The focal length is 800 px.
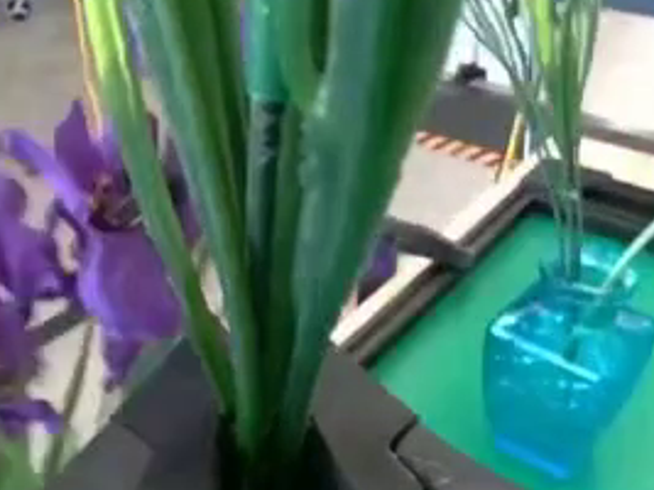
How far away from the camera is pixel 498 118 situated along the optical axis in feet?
9.503

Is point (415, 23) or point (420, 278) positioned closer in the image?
point (415, 23)

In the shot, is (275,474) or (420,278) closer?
(275,474)

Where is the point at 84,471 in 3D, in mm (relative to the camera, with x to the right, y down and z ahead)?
(-20, 19, 63)

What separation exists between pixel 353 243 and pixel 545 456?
43.1 centimetres

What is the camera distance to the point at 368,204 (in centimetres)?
7.7

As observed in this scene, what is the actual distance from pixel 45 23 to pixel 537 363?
3.782 meters

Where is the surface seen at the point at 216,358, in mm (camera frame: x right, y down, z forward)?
(-12, 13, 88)

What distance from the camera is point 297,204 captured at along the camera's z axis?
0.259 feet

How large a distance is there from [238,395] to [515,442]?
0.424m

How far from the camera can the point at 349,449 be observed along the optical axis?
7.1 centimetres

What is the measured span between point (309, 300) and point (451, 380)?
1.564ft

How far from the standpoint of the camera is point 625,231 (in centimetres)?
69.4

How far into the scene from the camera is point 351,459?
0.228 feet

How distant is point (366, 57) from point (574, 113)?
30.8 centimetres

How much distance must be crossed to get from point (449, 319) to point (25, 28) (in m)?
3.593

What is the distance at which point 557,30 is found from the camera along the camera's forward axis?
0.331 m

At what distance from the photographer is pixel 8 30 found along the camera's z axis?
3636mm

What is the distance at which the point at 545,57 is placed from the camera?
1.114 feet

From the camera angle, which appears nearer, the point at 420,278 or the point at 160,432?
the point at 160,432

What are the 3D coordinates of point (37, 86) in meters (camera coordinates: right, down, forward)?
(-1.185, -0.651, 3.097)
